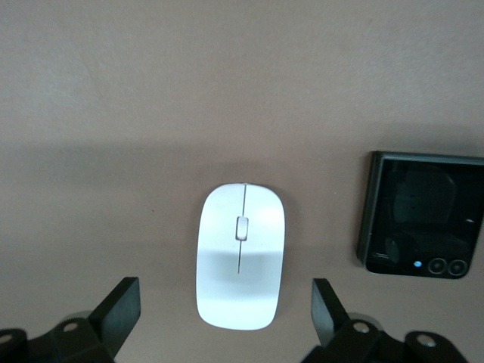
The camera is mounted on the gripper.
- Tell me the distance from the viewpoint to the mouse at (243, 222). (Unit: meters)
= 0.188
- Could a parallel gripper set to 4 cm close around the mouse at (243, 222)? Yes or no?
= no
